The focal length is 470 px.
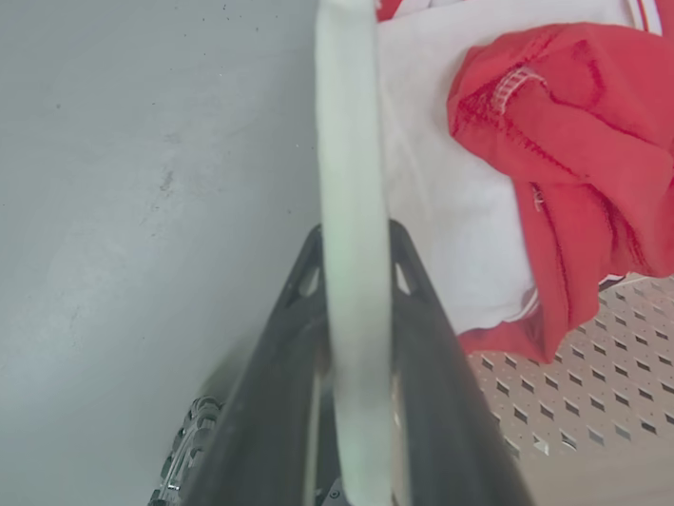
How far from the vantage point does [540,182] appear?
6.80 inches

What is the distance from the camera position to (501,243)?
0.189m

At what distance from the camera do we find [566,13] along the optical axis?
0.596 feet

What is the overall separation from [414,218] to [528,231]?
1.83 inches

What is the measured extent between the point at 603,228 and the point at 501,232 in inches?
1.60

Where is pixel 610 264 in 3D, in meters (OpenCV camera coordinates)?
(0.119, 0.006, 0.195)

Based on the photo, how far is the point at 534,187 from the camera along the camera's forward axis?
0.179 meters

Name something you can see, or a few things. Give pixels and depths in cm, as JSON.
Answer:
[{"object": "crumpled red-and-white garment", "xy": [601, 153], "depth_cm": 16.3}]

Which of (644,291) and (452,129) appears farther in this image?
(644,291)

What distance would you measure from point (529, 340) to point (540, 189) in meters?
0.073

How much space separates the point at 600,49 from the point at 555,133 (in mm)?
34

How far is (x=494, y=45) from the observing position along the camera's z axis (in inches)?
6.50

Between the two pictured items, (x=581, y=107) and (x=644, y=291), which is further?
(x=644, y=291)

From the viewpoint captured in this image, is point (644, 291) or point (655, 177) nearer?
point (655, 177)

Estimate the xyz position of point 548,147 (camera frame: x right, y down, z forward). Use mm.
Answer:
(78, -39, 164)

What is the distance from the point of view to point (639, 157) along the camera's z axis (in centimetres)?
16.5

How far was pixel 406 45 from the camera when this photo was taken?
0.591 feet

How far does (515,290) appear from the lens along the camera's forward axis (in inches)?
7.64
